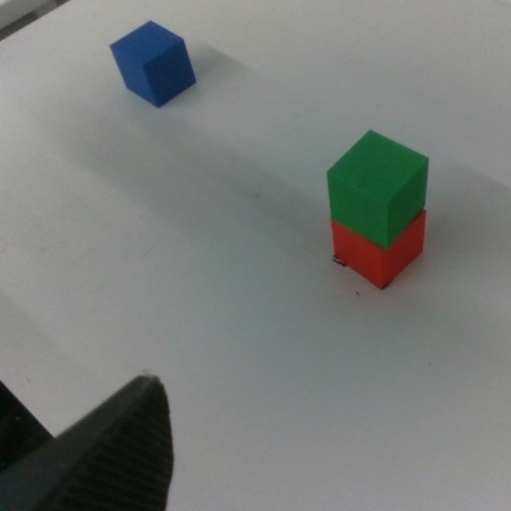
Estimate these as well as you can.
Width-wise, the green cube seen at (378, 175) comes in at 7 cm.
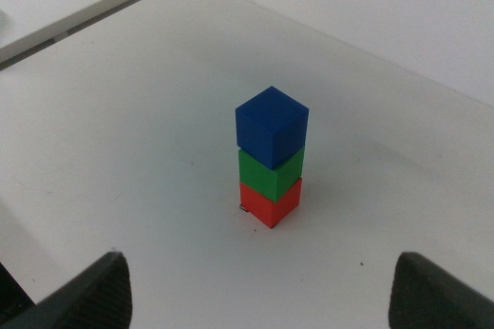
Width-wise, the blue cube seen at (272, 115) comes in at 7 cm.
